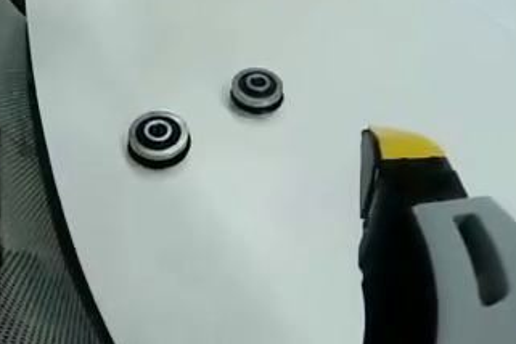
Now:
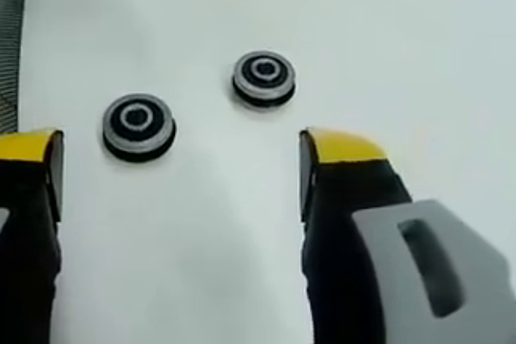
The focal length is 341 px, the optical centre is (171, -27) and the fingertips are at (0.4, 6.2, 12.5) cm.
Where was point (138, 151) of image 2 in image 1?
[160, 159]
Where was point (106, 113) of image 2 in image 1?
[131, 128]
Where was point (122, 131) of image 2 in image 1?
[147, 142]
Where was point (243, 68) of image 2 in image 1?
[239, 82]
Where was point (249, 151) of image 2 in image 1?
[250, 155]
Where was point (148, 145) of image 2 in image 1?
[169, 153]
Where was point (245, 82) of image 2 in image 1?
[242, 94]
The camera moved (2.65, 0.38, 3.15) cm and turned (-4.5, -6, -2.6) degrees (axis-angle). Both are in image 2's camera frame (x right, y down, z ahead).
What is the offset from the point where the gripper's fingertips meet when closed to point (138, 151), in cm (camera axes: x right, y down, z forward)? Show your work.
In image 1: (160, 159)
Lens distortion: large, but it mostly cancels out here
With the camera's turn undone = (160, 159) rotated by (4.5, 6, 2.6) degrees = (188, 126)
Disparity in x = 188 - 138 = 50 px
Pixels from centre = 188 - 171 = 17 px
Depth = (focal length · move right - pixels from centre · move ahead) / disparity = (341 · 2.65 - 17 · 3.15) / 50 = (903.65 - 53.55) / 50 = 850.1 / 50 = 17.0 cm
Right of the camera ≈ -1.8 cm
Down from the camera ≈ 9.9 cm
From the fingertips = (right, down, depth) - fingertips = (-1.8, 9.9, 17.0) - (0.4, 6.2, 12.5) = (-2.2, 3.7, 4.5) cm
Between the fingers? no
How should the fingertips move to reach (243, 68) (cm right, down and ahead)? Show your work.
In image 1: (239, 82)
Lens distortion: small
With the camera's turn undone = (239, 82) rotated by (4.5, 6, 2.6) degrees = (271, 59)
Disparity in x = 271 - 243 = 28 px
Pixels from centre = 271 - 171 = 100 px
Depth = (focal length · move right - pixels from centre · move ahead) / disparity = (341 · 2.65 - 100 · 3.15) / 28 = (903.65 - 315) / 28 = 588.65 / 28 = 21.0 cm
Right of the camera ≈ 4.7 cm
Down from the camera ≈ 6.1 cm
From the fingertips = (right, down, depth) - fingertips = (4.7, 6.1, 21.0) - (0.4, 6.2, 12.5) = (4.3, -0.1, 8.5) cm
Between the fingers? no
